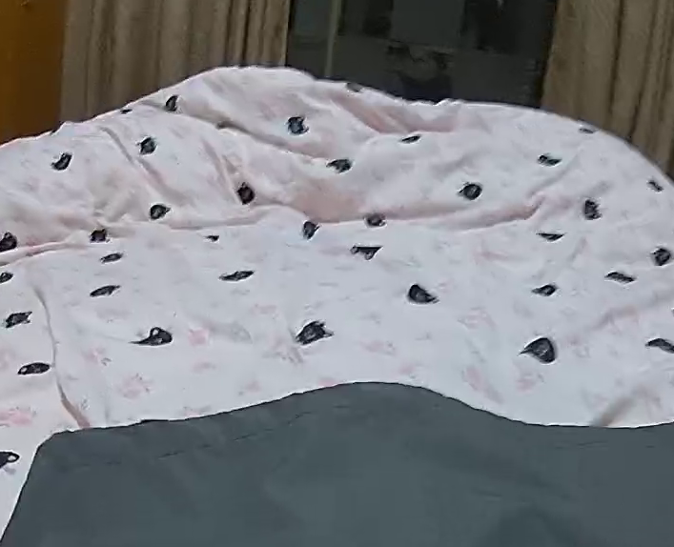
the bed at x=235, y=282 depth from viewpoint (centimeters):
51.9
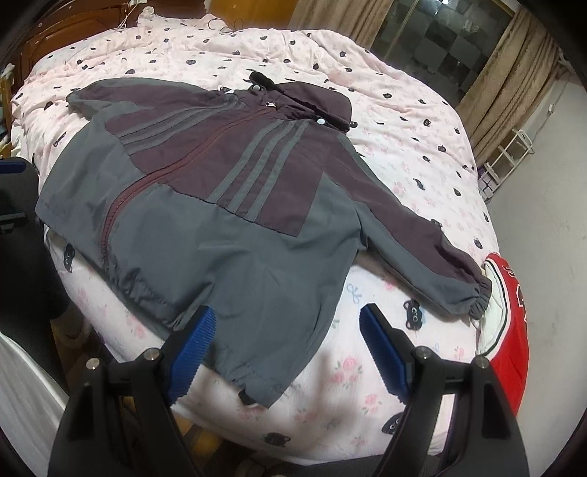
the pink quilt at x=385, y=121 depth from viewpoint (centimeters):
52.7
